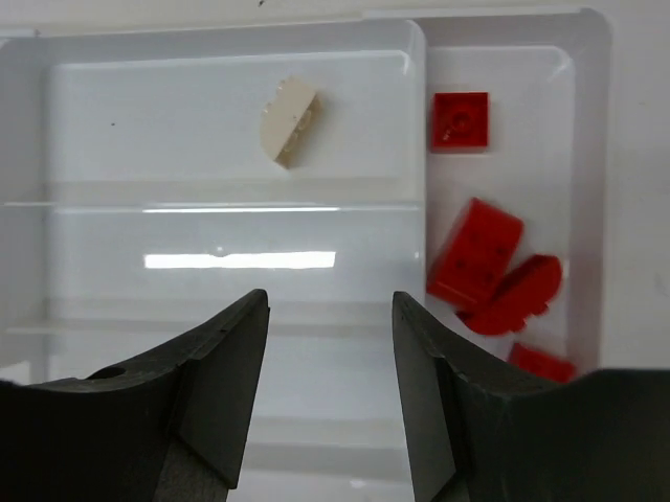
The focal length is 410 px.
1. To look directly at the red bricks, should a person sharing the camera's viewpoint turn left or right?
right
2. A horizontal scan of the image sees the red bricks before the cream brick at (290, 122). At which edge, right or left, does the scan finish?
left
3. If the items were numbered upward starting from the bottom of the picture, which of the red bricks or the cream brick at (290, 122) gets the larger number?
the cream brick
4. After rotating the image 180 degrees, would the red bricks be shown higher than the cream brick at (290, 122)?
yes
